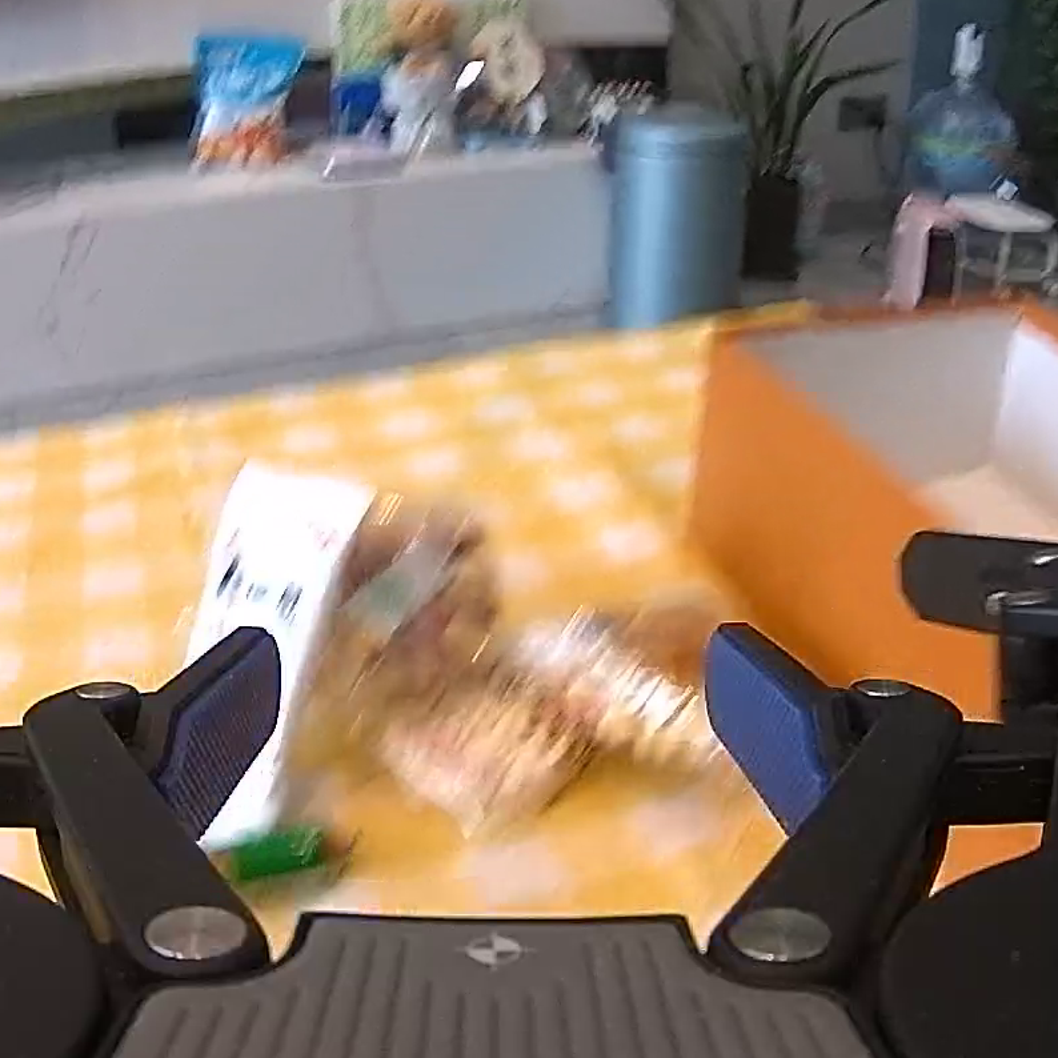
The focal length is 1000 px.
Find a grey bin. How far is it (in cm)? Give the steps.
Pixel: (674, 164)
Edge pixels: (612, 217), (743, 216)
Span in the image = sqrt((743 - 612)^2 + (217 - 216)^2) = 131 px
Actual span: about 23.3 cm
Depth = focal length * actual span / span in the image = 1000 * 23.3 / 131 = 177.9 cm
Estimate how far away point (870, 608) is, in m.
0.333
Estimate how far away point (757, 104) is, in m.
2.115
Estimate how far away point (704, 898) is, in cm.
29.4
